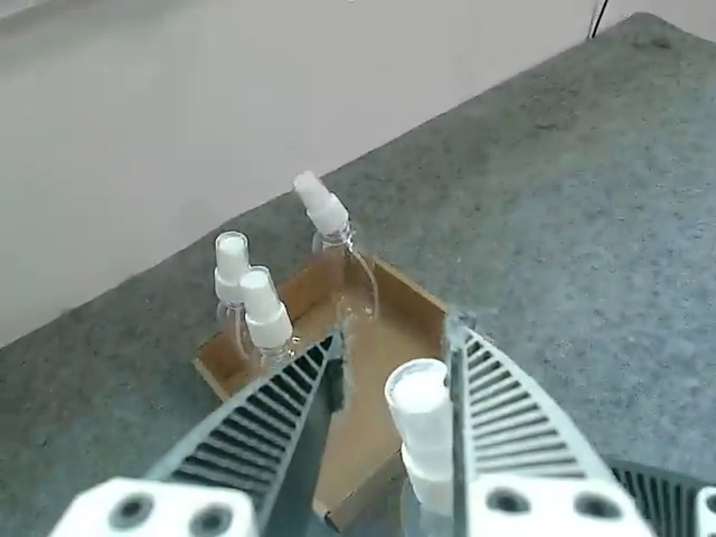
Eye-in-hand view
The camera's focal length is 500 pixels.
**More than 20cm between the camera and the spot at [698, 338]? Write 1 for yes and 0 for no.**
1

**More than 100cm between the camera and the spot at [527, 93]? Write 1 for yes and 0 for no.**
0

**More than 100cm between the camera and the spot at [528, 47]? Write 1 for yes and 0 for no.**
0

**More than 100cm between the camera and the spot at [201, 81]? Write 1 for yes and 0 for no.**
0

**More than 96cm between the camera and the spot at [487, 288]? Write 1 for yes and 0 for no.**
0

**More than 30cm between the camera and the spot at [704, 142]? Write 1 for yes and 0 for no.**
1

